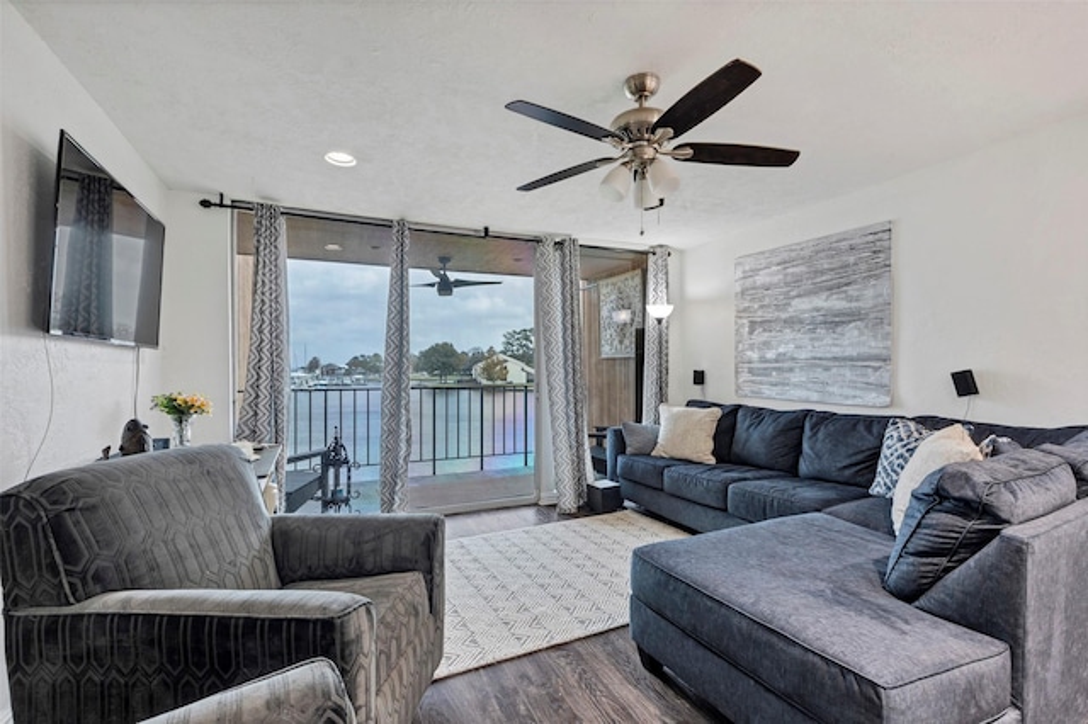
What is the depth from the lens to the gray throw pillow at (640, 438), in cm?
435.2
